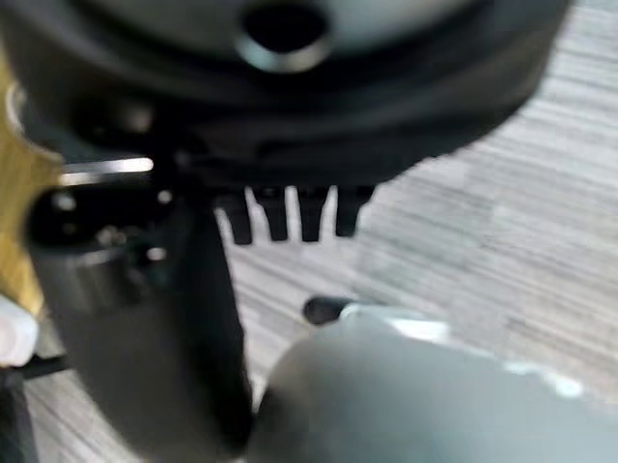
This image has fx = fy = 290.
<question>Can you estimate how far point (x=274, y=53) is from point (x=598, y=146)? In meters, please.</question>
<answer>approx. 0.715 meters</answer>
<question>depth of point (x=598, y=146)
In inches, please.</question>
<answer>approx. 20.1 inches</answer>
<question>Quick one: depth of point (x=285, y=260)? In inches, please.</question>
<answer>approx. 26.1 inches</answer>
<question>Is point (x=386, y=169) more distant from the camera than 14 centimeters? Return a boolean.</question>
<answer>false</answer>
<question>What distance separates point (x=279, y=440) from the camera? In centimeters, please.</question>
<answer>approx. 8.2 centimeters</answer>
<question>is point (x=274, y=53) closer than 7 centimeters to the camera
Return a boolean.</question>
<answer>true</answer>
